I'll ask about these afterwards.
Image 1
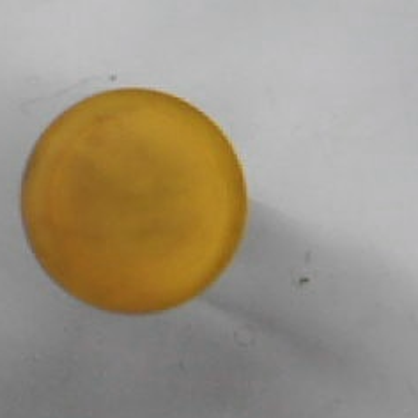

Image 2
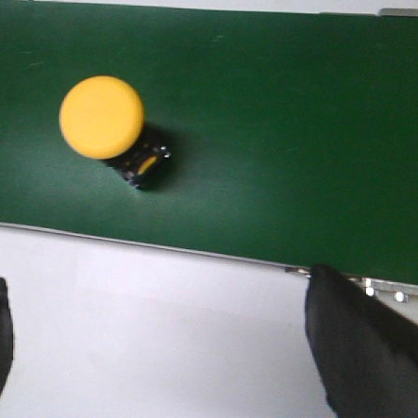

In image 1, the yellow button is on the left.
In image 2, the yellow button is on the left.
